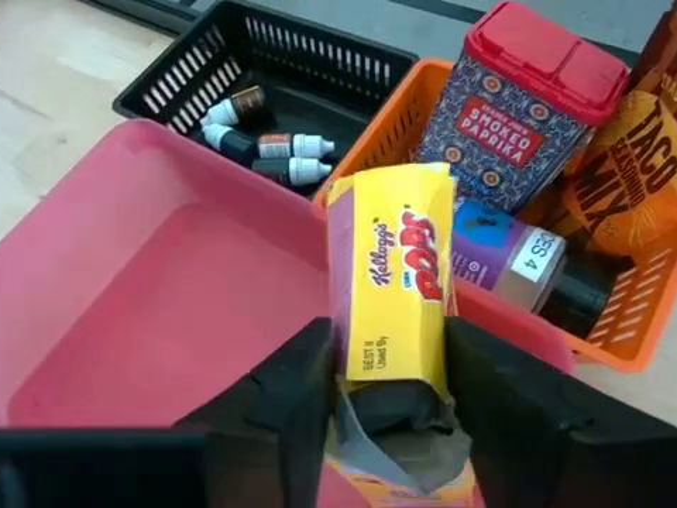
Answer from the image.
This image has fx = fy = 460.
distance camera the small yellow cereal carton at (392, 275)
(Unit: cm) ~9.8 cm.
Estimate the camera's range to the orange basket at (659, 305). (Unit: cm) ~17.0 cm.
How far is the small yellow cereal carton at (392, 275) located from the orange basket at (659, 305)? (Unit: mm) ~131 mm.
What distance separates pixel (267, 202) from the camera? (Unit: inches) ~9.1 in.
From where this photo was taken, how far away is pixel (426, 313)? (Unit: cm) ~9.6 cm.
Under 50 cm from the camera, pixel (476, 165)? Yes.
